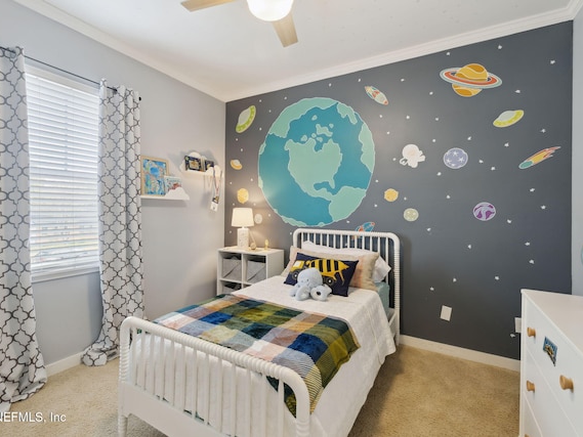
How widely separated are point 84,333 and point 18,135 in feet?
5.23

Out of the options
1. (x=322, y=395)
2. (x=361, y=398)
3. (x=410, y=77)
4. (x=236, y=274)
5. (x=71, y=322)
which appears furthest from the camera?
(x=236, y=274)

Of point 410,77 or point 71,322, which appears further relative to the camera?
point 410,77

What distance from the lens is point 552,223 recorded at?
225cm

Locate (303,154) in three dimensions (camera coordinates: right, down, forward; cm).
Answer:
(13, -73, 322)

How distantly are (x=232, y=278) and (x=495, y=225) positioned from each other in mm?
2609

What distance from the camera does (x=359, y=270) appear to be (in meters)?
2.48

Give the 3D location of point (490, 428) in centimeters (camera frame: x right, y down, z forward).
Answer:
(117, 124, 173)

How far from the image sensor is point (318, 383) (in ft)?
4.01

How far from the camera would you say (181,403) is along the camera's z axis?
130 cm

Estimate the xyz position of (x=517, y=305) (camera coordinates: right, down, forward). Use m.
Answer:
(1.81, 0.70, 2.36)

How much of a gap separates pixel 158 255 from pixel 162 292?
1.31ft

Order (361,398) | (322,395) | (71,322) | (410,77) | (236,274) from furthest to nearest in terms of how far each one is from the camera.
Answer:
(236,274), (410,77), (71,322), (361,398), (322,395)

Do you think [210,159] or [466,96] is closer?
[466,96]

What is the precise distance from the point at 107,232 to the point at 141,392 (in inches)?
57.3

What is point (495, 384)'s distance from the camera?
7.13ft

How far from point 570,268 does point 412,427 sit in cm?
168

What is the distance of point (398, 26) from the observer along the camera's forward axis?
2.33 m

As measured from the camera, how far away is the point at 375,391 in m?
2.04

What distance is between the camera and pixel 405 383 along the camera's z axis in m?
2.16

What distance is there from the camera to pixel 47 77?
2069mm

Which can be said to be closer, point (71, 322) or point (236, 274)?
point (71, 322)

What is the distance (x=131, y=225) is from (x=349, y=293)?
1.98 m
